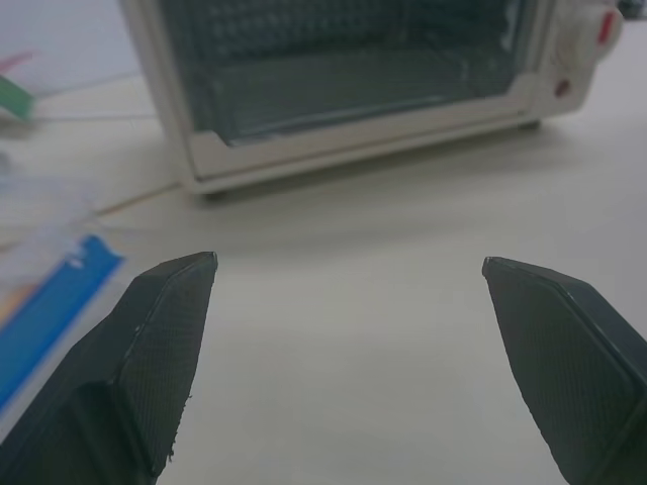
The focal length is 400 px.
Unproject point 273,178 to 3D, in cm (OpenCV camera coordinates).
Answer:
(-3.5, -4.6, 28.2)

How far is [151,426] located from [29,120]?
517 millimetres

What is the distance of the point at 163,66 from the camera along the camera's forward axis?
23.5cm

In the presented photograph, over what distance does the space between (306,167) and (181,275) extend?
8.32 inches

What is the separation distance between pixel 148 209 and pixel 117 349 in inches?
9.42

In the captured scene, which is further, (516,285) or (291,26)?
(291,26)

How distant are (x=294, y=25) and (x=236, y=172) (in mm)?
245

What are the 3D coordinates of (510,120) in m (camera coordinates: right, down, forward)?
(0.136, -0.090, 0.289)

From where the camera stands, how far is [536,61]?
29.2 cm

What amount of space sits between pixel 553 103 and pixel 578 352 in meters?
0.284

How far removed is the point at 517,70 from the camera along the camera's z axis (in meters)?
0.300

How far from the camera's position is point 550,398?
7.4cm

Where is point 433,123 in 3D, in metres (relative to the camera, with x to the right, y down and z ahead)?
(0.078, -0.086, 0.284)

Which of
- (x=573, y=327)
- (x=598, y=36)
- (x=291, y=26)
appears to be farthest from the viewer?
(x=291, y=26)

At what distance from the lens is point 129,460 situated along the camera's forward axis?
6.4 cm

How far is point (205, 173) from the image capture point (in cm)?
27.2

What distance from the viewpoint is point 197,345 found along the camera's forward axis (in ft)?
0.285

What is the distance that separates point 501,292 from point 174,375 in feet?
0.242

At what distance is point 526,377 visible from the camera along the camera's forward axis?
83mm

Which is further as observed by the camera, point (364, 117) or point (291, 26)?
point (291, 26)

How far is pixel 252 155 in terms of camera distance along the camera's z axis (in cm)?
26.8

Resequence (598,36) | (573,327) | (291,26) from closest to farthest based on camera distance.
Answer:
(573,327)
(598,36)
(291,26)

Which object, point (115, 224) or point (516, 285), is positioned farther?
point (115, 224)
